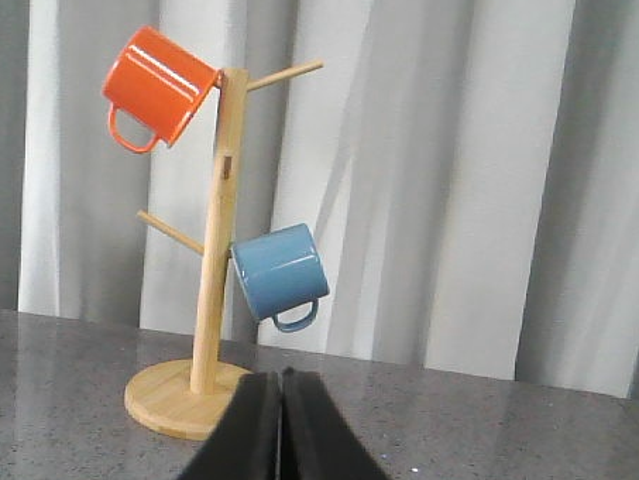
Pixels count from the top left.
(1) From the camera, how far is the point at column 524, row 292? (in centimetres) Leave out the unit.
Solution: 73.2
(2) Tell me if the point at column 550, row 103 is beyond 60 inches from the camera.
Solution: no
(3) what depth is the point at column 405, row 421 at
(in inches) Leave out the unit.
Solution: 24.8
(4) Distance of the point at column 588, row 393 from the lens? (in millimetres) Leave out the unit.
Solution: 754
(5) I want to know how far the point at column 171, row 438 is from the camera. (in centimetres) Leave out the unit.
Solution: 54.6
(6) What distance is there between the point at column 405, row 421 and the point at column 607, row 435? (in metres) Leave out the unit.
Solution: 0.192
